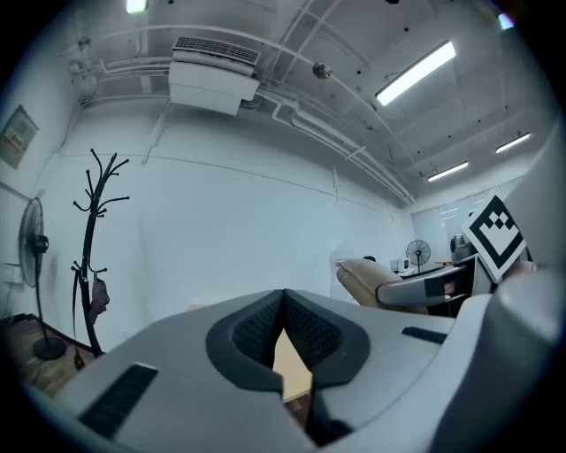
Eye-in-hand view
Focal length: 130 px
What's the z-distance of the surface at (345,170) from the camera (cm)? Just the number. 276.2
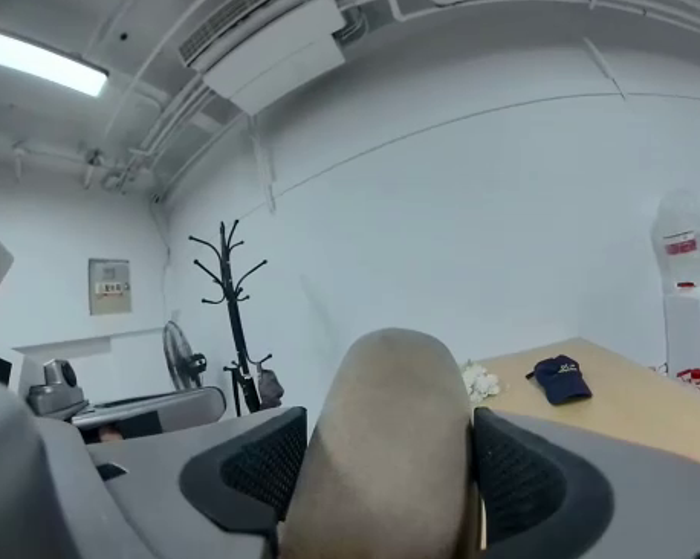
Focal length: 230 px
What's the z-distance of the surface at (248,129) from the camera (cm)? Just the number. 200.2
